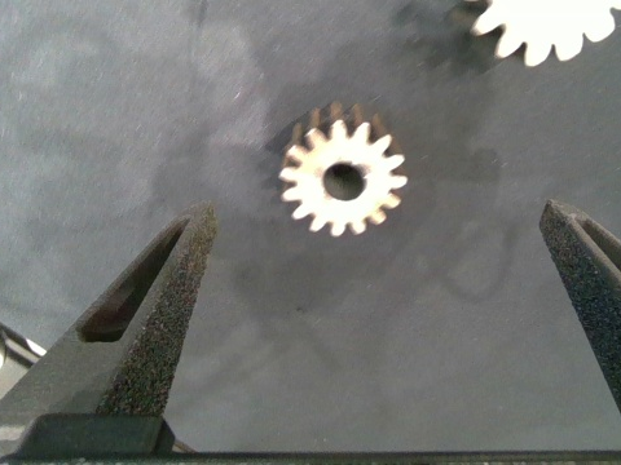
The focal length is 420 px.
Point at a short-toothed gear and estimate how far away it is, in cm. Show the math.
Pixel: (340, 149)
Edges: (317, 129), (366, 220)
Size in the image = √((366 − 317)² + (220 − 129)²) = 103 px
Real size ≈ 3.7 cm
Distance = focal length × real size / size in the image = 420 × 3.7 / 103 = 15.1 cm
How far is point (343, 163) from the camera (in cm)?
14.5
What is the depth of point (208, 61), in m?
0.143
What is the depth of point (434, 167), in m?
0.169
